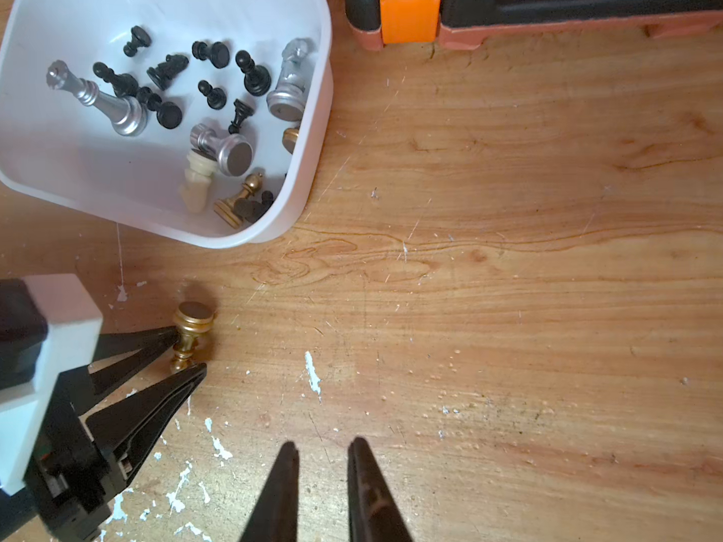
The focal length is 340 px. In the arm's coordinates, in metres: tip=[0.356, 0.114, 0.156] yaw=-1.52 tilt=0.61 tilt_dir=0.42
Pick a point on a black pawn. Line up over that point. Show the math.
Black pawn: pixel (256, 74)
Where the gripper would land: (377, 367)
Error right in the picture ≈ -0.087 m
Error up in the picture ≈ 0.199 m
Picture right, in the arm's axes = (cos(yaw), sin(yaw)) = (cos(-1.52), sin(-1.52)) = (0.051, -0.999)
Picture up, in the arm's axes = (-sin(yaw), cos(yaw)) = (0.999, 0.051)
Move = error right × picture right + error up × picture up = -0.087 × (0.051, -0.999) + 0.199 × (0.999, 0.051) = (0.194, 0.097) m
Goal = tip + move = (0.356, 0.114) + (0.194, 0.097) = (0.550, 0.211) m
Distance to move = √(0.194² + 0.097²) = 0.217 m
Already lined up (within 0.02 m)? 0.217 ≥ 0.02, so no
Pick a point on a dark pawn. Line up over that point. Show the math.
Dark pawn: pixel (243, 110)
Where the gripper would land: (377, 367)
Error right in the picture ≈ -0.097 m
Error up in the picture ≈ 0.174 m
Picture right, in the arm's axes = (cos(yaw), sin(yaw)) = (cos(-1.52), sin(-1.52)) = (0.051, -0.999)
Picture up, in the arm's axes = (-sin(yaw), cos(yaw)) = (0.999, 0.051)
Move = error right × picture right + error up × picture up = -0.097 × (0.051, -0.999) + 0.174 × (0.999, 0.051) = (0.169, 0.106) m
Goal = tip + move = (0.356, 0.114) + (0.169, 0.106) = (0.525, 0.220) m
Distance to move = √(0.169² + 0.106²) = 0.199 m
Already lined up (within 0.02 m)? 0.199 ≥ 0.02, so no
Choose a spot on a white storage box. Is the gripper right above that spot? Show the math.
White storage box: pixel (58, 154)
Where the gripper would land: (377, 367)
Error right in the picture ≈ -0.266 m
Error up in the picture ≈ 0.156 m
Picture right, in the arm's axes = (cos(yaw), sin(yaw)) = (cos(-1.52), sin(-1.52)) = (0.051, -0.999)
Picture up, in the arm's axes = (-sin(yaw), cos(yaw)) = (0.999, 0.051)
Move = error right × picture right + error up × picture up = -0.266 × (0.051, -0.999) + 0.156 × (0.999, 0.051) = (0.142, 0.274) m
Goal = tip + move = (0.356, 0.114) + (0.142, 0.274) = (0.498, 0.388) m
Distance to move = √(0.142² + 0.274²) = 0.309 m
Lined up (within 0.02 m)? 0.309 ≥ 0.02, so no
